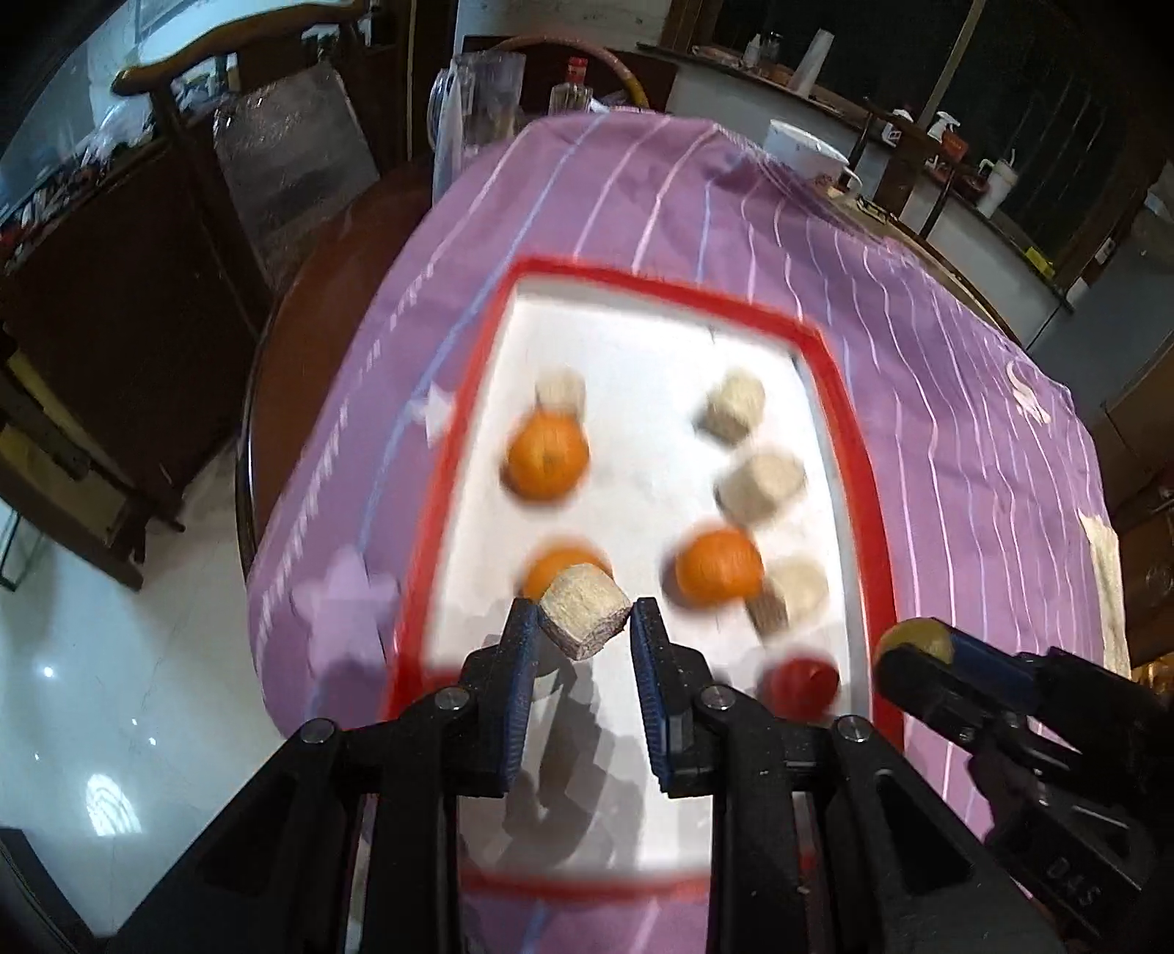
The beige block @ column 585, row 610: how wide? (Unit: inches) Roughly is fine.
I'd estimate 1 inch.
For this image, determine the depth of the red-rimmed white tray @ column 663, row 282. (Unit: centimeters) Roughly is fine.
Roughly 25 centimeters from the viewpoint.
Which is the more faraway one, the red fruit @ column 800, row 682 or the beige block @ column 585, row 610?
The red fruit is the farther one.
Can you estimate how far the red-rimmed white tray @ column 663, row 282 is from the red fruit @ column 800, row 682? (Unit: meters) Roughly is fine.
approx 0.23 meters
